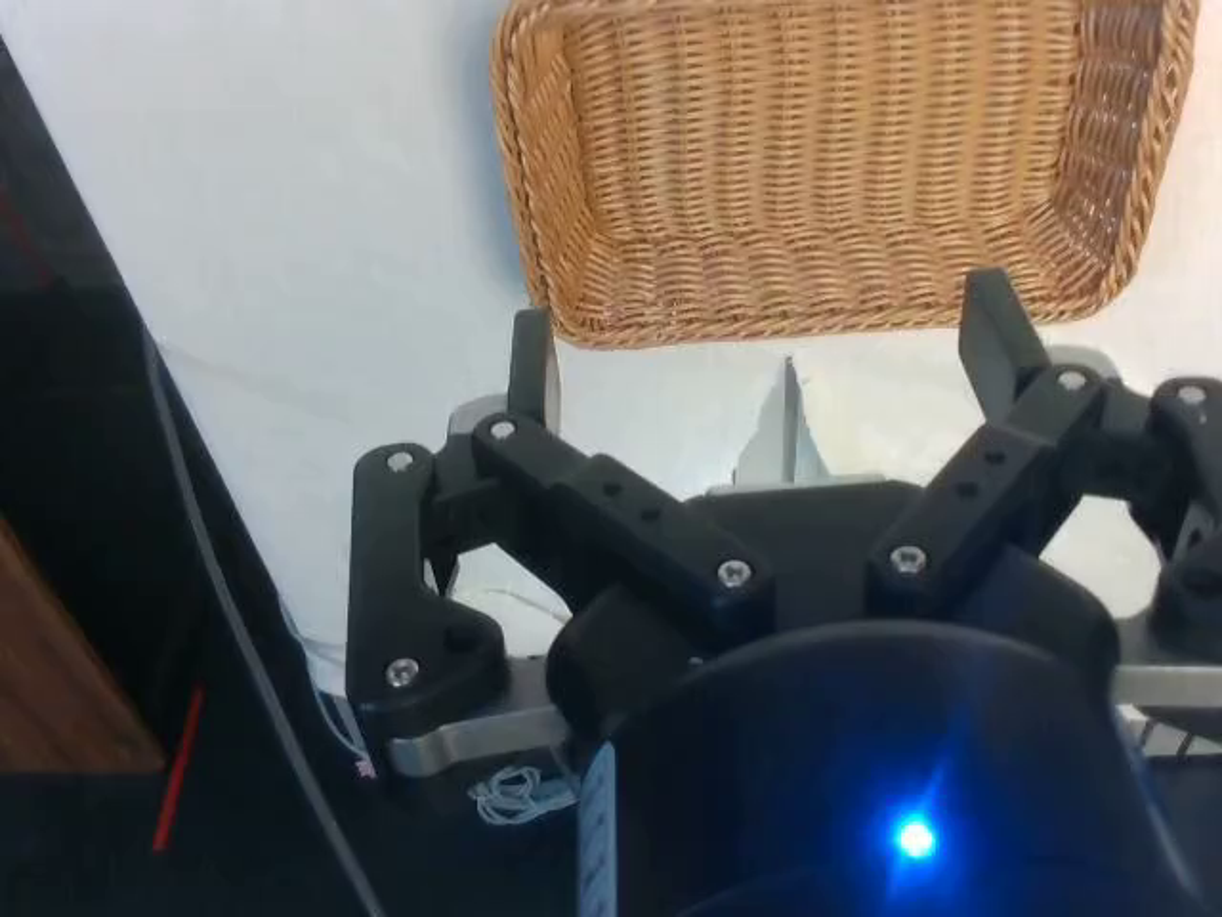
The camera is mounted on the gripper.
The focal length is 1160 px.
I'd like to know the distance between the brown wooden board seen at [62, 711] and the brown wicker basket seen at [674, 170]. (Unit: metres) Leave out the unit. 1.119
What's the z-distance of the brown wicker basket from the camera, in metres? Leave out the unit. 0.587
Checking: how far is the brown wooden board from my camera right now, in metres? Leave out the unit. 1.369
